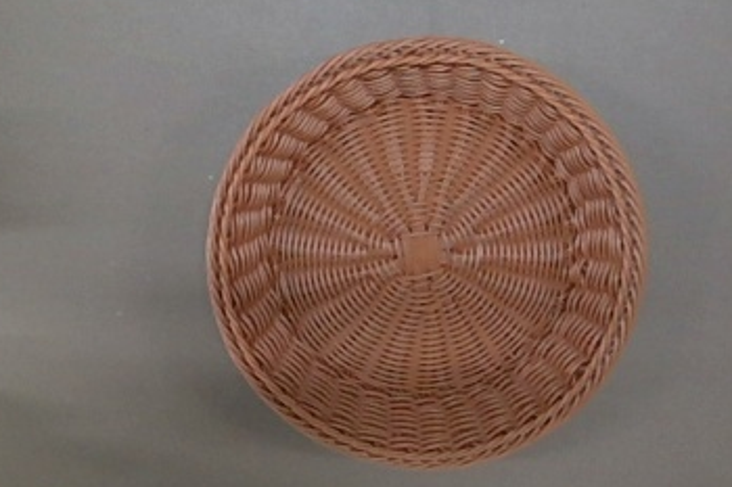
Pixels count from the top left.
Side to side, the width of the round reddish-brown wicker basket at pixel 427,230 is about twenty-nine centimetres.
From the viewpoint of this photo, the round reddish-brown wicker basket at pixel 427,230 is fifty-eight centimetres away.
